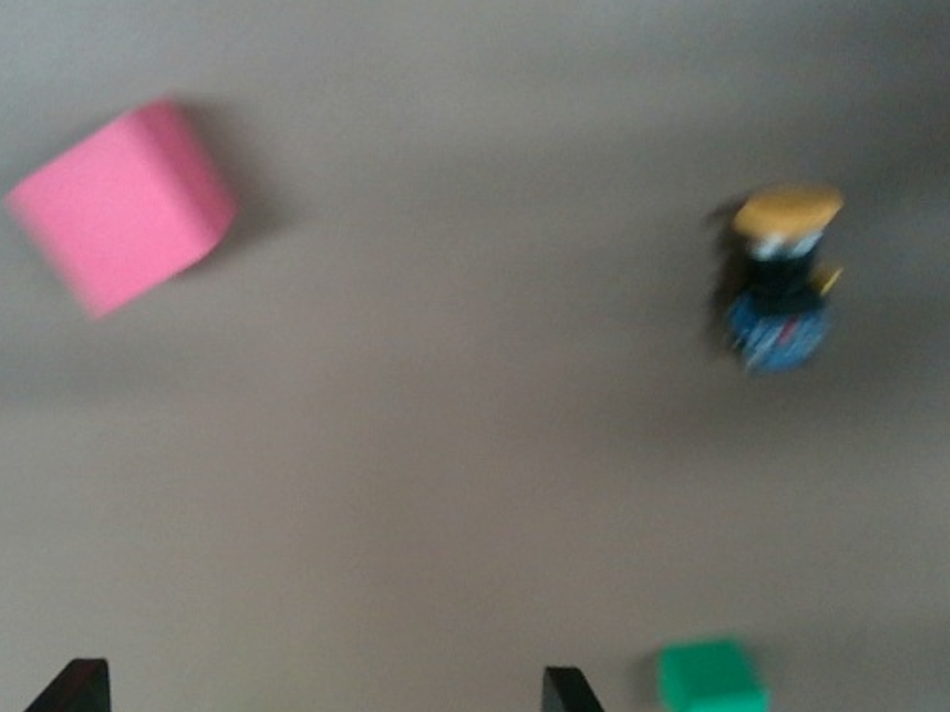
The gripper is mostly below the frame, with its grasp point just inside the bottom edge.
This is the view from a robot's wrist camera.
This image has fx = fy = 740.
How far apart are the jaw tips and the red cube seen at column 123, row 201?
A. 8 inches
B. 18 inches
A. 8 inches
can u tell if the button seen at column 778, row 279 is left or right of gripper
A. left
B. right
B. right
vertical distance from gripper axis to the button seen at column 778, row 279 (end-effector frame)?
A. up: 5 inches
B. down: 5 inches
A. up: 5 inches
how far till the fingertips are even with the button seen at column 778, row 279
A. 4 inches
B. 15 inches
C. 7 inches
C. 7 inches
